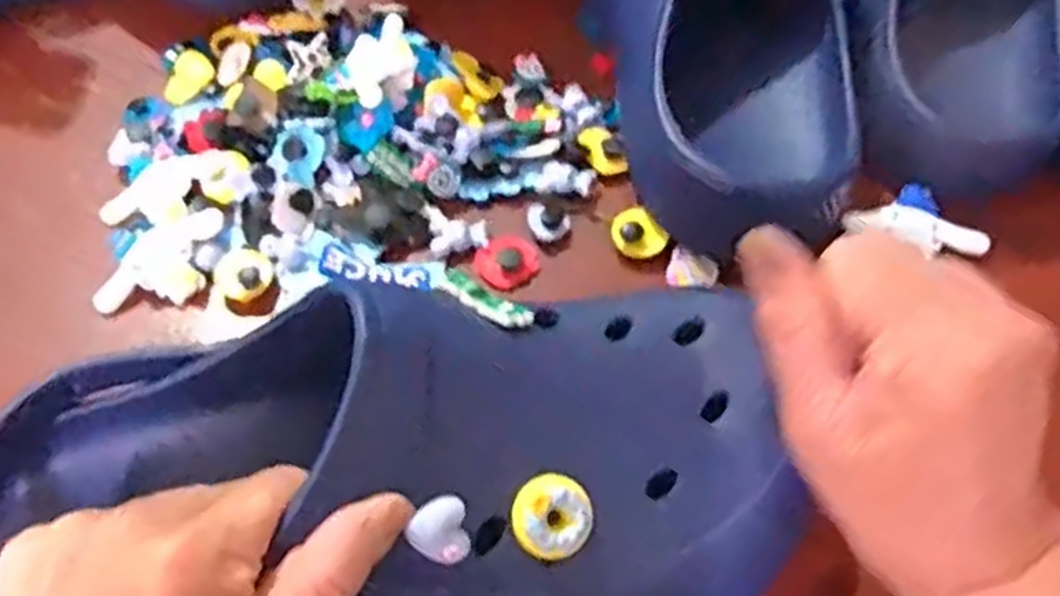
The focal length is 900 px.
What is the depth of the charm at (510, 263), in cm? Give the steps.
Opposite edges: (470, 264), (540, 263)
True size ≈ 3.0 cm
Size in pixels = √((540 - 470)² + (264 - 263)²) = 70 px
Depth = focal length · true size / size in pixels = 900 · 3.0 / 70 = 38.6 cm
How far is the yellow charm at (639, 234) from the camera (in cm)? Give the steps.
Opposite edges: (617, 213), (656, 259)
True size ≈ 2.6 cm
Size in pixels = √((656 - 617)² + (259 - 213)²) = 60 px
Depth = focal length · true size / size in pixels = 900 · 2.6 / 60 = 39.0 cm
